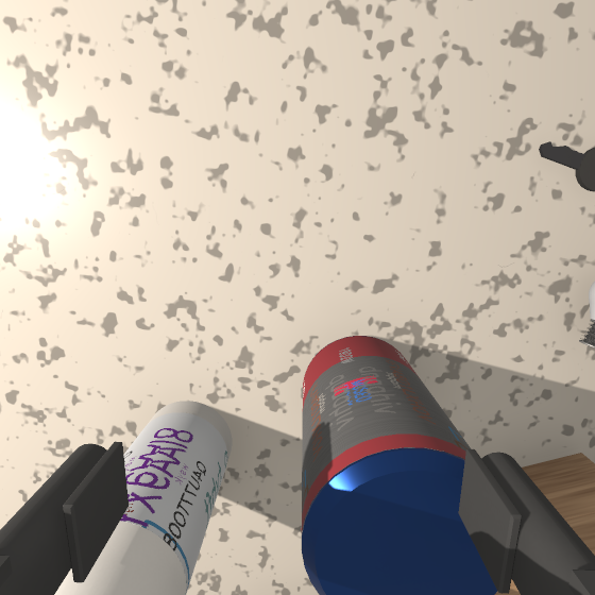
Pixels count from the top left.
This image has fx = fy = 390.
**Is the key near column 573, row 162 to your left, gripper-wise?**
nope

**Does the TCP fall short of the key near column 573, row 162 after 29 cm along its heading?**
nope

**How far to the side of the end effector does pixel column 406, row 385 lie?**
4.5 cm to the right

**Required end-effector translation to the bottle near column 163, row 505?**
5.4 cm to the left, 4.6 cm down, 4.2 cm forward

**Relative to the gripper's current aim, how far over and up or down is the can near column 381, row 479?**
2.5 cm to the right, 0.4 cm down

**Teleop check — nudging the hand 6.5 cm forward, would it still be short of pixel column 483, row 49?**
yep

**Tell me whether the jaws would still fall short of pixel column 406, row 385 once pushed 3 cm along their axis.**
yep

